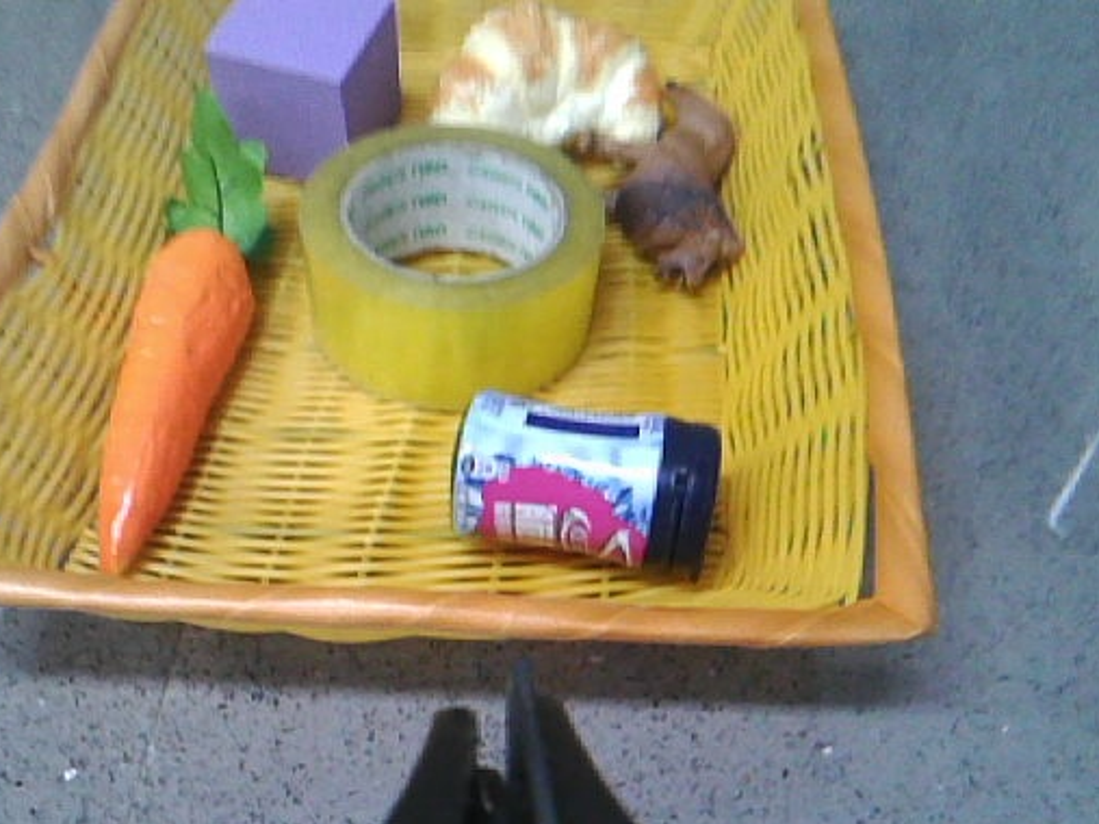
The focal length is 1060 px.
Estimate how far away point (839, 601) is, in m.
0.289
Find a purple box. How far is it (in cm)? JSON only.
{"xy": [306, 70], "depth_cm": 41.6}
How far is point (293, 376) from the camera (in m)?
0.403
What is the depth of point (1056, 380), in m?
0.401
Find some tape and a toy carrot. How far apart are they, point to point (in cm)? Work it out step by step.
Tape: at (428, 337), depth: about 36.0 cm
Toy carrot: at (196, 304), depth: about 37.7 cm
Offset in the image plane: about 8.4 cm
Depth offset = 37.7 - 36.0 = 1.7 cm
Straight-line distance = sqrt(offset in the image plane^2 + depth offset^2) = sqrt(8.4^2 + 1.7^2) = 8.6 cm
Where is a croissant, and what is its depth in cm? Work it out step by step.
Location: (542, 74)
Opposite edges: (457, 56), (661, 95)
Size in the image = sqrt((661 - 457)^2 + (95 - 56)^2) = 208 px
Actual size: about 8.6 cm
Distance = focal length * actual size / size in the image = 1060 * 8.6 / 208 = 43.8 cm
